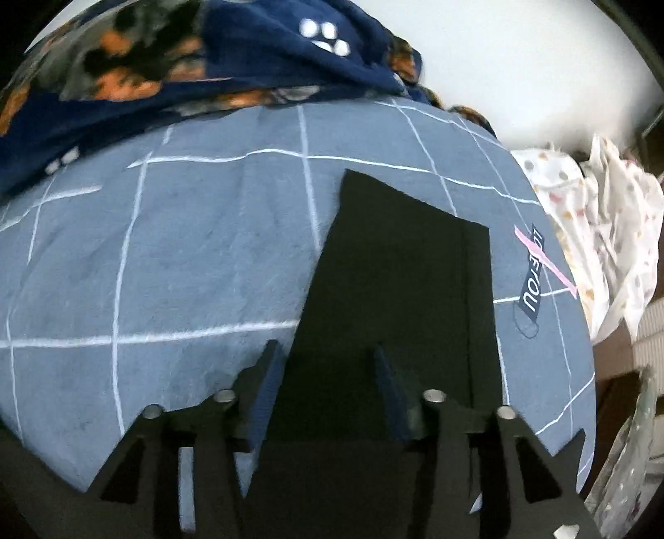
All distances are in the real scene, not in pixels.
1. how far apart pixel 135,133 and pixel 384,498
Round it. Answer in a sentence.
That's roughly 0.30 m.
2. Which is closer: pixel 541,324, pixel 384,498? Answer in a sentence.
Pixel 384,498 is the nearer one.
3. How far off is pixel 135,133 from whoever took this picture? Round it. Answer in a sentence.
I'd estimate 0.13 m.
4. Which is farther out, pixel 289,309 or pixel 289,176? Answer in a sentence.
Pixel 289,176 is further away.
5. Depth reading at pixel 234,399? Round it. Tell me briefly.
Depth: 0.07 m.
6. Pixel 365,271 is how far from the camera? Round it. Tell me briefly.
About 0.15 m from the camera.
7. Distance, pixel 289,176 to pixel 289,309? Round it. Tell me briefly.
Roughly 0.09 m in a straight line.
